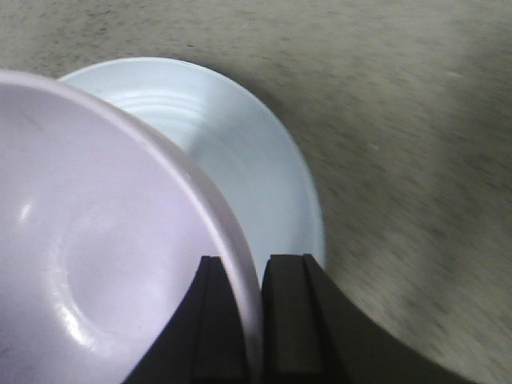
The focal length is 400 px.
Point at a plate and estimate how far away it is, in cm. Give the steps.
Location: (240, 153)
Edge pixels: (129, 58), (325, 257)
Apparent size = √((325 − 129)² + (257 − 58)²) = 279 px
Physical size ≈ 17.1 cm
Distance = focal length × physical size / apparent size = 400 × 17.1 / 279 = 24.5 cm
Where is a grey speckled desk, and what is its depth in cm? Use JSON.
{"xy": [400, 121], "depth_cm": 24.8}
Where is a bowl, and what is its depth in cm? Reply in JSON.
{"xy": [96, 256], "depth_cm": 15.4}
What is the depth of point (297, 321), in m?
0.08
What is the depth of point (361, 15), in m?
0.28
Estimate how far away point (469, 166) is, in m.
0.23
